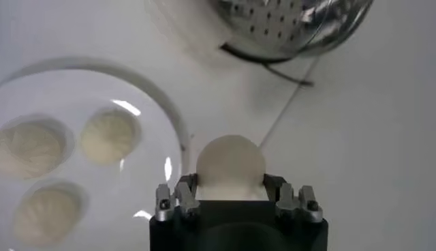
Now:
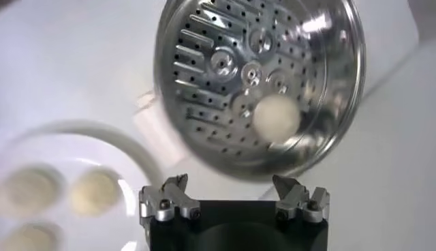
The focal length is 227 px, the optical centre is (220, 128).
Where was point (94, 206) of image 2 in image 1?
[110, 154]
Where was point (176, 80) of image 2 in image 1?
out of view
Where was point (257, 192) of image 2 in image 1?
[272, 112]
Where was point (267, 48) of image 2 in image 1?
out of view
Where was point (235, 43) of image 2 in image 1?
out of view
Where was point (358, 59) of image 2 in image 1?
out of view
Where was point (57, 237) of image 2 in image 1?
[78, 196]
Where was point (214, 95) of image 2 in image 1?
out of view
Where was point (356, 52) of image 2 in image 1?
out of view
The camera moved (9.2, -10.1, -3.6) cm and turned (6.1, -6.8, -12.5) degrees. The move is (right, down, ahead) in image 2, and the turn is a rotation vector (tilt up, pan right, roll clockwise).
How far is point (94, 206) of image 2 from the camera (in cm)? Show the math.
Same point in image 1: (110, 154)
Lens distortion: small
Corrected for the turn = (110, 154) rotated by (-6.1, 6.8, 12.5) degrees = (135, 156)
Shift in y = 156 - 206 = -50 px
Pixels from centre = 156 - 128 = 28 px
Depth = (focal length * move down - pixels from centre * move ahead) / shift = (227 * (-10.1) - 28 * (-3.6)) / (-50) = (-2292.7 - (-100.8)) / (-50) = -2191.9 / (-50) = 43.8 cm
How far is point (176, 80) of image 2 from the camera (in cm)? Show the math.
Same point in image 1: out of view, so can't triangulate
Depth by eye ~ 31.9 cm
